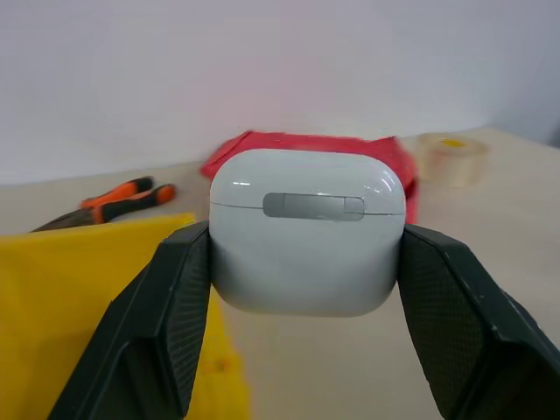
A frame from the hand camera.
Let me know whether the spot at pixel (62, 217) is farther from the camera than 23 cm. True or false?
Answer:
True
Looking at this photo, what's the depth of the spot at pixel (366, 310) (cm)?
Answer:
About 9.2 cm
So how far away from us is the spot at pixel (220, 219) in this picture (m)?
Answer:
About 0.089 m
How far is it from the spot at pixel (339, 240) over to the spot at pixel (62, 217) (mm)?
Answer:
About 370 mm
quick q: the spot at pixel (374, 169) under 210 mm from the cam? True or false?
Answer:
True
